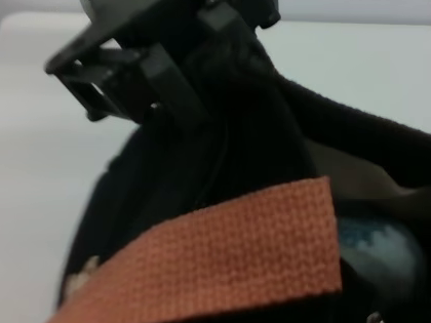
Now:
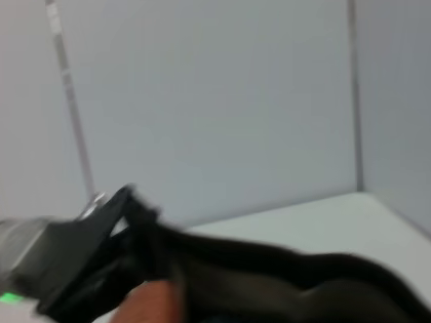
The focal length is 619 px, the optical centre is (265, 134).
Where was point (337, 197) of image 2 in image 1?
[420, 26]
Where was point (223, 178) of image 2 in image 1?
out of view
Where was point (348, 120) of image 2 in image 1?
out of view
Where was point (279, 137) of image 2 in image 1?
out of view
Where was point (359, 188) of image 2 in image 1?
out of view
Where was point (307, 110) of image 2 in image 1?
out of view
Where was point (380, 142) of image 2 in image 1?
out of view
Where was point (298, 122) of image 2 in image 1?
out of view
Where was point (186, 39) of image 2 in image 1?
out of view
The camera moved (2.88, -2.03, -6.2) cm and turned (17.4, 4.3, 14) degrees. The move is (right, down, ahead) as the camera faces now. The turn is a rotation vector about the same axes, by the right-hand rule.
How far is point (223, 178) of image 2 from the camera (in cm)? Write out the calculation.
Match in image 1: out of view, so can't triangulate
Depth by eye ≈ 90.2 cm
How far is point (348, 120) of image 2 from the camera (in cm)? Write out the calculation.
Match in image 1: out of view, so can't triangulate
Depth by eye ≈ 94.3 cm
